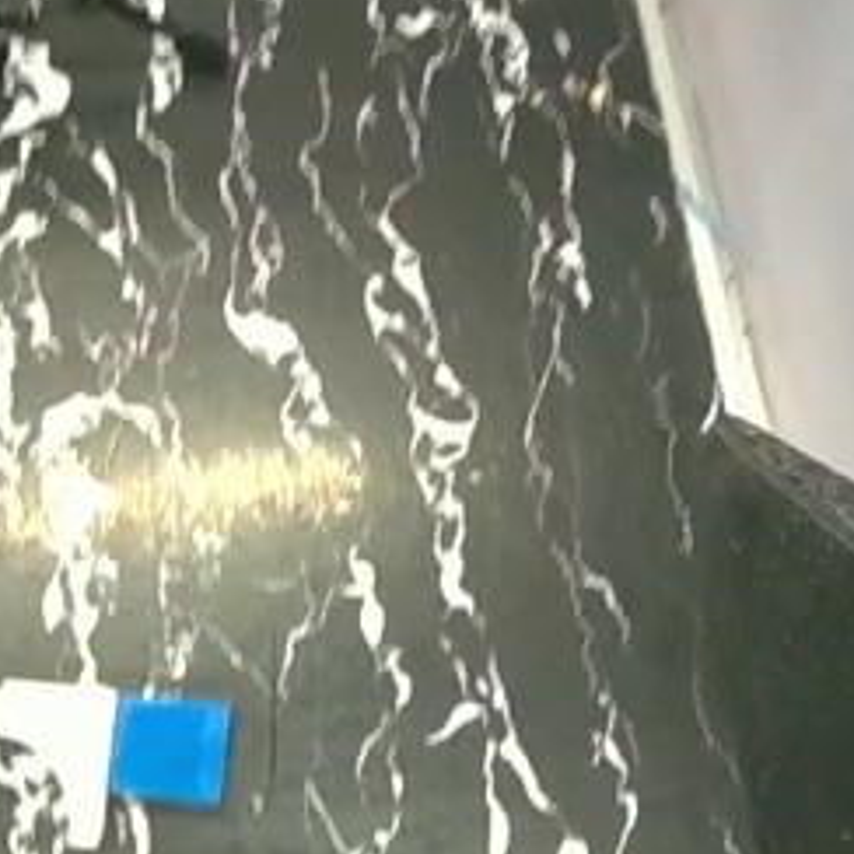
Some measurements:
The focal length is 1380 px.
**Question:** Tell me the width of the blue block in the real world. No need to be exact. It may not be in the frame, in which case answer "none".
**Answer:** Best guess: 0.04 m.

